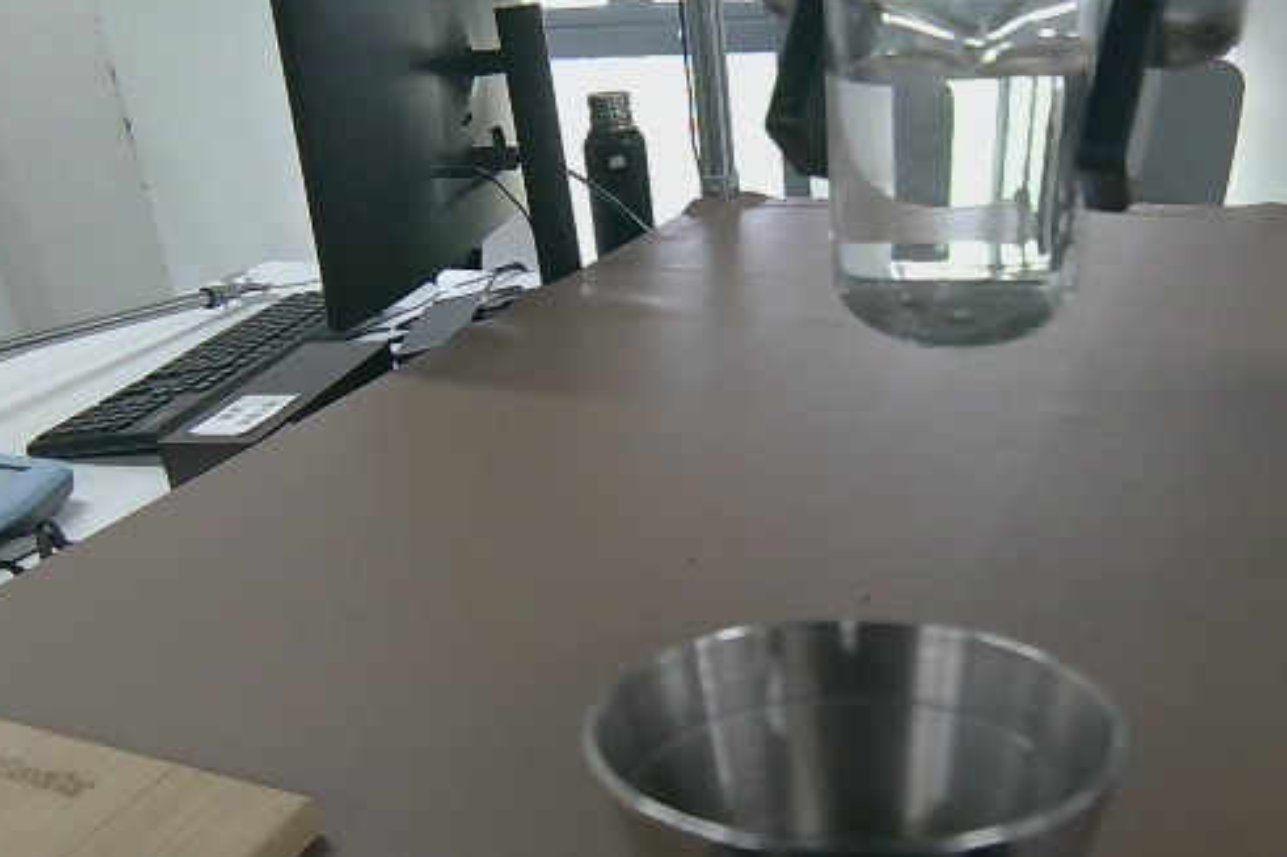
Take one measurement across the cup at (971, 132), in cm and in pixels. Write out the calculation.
Actual size ≈ 4.4 cm
Opposite edges: (826, 132), (1078, 132)
Size in pixels = 1078 - 826 = 252 px
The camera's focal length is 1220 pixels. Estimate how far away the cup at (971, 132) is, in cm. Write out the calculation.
Distance = focal length * actual size / size in pixels = 1220 * 4.4 / 252 = 21.3 cm
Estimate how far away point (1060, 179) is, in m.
0.214
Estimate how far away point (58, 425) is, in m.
1.081
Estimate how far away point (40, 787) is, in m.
0.449
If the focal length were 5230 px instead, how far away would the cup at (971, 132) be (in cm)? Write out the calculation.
Distance = focal length * actual size / size in pixels = 5230 * 4.4 / 252 = 91.3 cm
